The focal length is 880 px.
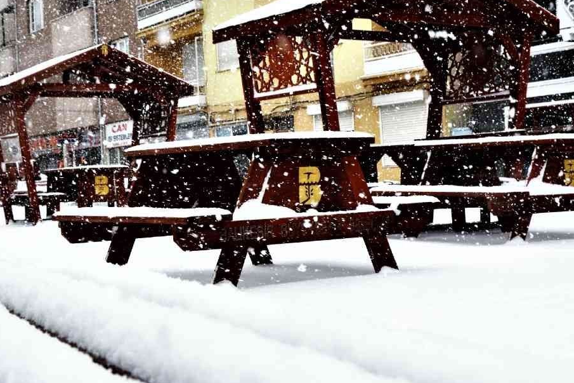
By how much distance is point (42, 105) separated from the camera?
37.4 meters

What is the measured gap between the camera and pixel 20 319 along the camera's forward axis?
1828mm

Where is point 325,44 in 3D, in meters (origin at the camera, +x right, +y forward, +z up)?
(0.29, 6.74, 1.12)

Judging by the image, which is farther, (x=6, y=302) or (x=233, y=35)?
(x=233, y=35)

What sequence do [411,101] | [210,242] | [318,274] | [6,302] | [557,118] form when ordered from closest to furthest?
1. [6,302]
2. [210,242]
3. [318,274]
4. [557,118]
5. [411,101]

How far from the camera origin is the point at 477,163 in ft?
29.5

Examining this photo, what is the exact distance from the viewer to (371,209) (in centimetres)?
591

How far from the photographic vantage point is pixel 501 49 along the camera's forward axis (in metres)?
9.65

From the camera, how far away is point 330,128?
692 centimetres

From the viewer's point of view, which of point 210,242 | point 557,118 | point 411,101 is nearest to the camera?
point 210,242

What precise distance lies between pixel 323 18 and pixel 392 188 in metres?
2.71

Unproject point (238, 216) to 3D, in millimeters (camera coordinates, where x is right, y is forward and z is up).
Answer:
(-303, 5408, -157)

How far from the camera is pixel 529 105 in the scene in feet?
58.8

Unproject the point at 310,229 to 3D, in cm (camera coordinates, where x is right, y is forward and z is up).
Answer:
(15, 559, -24)

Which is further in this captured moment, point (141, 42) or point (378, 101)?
point (141, 42)

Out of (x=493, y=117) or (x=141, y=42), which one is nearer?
(x=493, y=117)

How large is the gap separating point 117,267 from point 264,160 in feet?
11.0

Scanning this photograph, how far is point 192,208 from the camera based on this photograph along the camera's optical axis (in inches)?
242

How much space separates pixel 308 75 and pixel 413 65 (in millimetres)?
15171

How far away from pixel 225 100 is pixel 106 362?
27023 millimetres

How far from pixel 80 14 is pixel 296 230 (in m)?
29.5

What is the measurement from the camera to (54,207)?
1554 centimetres

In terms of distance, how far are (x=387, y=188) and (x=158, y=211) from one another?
3762mm
